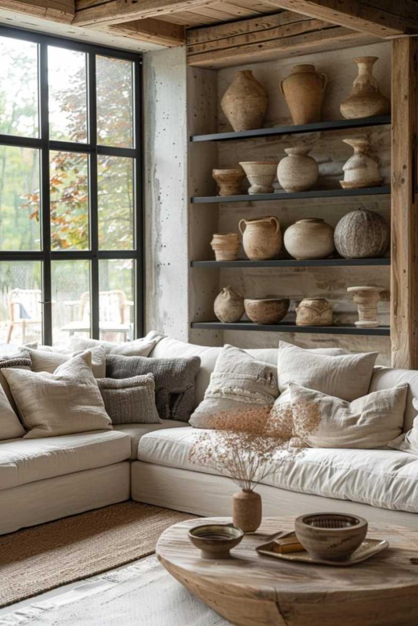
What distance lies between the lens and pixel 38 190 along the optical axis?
573 centimetres

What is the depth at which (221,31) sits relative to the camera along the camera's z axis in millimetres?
5855

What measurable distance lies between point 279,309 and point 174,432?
4.56 ft

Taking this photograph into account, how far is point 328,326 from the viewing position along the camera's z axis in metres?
5.59

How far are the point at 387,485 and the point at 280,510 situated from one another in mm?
591

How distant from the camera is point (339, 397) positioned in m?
4.56

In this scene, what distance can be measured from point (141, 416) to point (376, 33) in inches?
99.7

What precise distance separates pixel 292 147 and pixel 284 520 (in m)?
3.22

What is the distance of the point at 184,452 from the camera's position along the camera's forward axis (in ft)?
14.8

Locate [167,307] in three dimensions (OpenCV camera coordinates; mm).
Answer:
(-299, -42, 6285)

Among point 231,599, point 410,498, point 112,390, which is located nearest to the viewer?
point 231,599

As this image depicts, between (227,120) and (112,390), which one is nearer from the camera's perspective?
(112,390)

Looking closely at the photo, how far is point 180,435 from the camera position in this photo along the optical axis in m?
4.64

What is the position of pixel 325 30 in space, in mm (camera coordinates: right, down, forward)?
(715, -1728, 5352)

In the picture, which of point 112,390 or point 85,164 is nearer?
point 112,390

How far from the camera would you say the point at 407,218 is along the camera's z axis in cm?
498

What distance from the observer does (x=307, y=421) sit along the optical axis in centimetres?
382

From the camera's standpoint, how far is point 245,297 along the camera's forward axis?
6297mm

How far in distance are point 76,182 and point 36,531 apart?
2.63 metres

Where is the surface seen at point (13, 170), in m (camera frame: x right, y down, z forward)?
(-1.25, -0.91, 5.60)

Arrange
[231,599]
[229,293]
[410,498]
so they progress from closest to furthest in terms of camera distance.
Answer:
[231,599] → [410,498] → [229,293]

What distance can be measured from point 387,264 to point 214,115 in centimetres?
188

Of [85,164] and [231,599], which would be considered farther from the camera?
[85,164]
